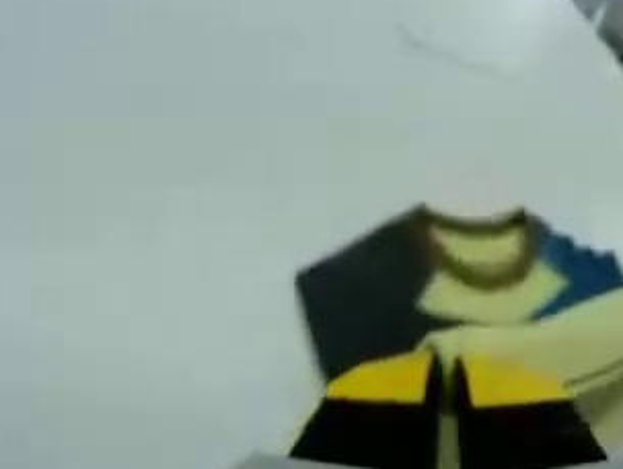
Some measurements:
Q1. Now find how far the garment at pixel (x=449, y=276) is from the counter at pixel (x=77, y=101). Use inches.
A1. 12.1 in

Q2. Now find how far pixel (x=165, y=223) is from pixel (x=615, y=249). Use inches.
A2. 18.7 in

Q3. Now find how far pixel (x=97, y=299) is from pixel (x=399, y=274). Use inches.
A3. 7.9 in

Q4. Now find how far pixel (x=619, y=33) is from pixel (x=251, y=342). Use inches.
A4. 146.8 in

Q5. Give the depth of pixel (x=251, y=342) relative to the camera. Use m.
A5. 0.251 m

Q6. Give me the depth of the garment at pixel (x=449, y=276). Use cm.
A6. 31.6 cm

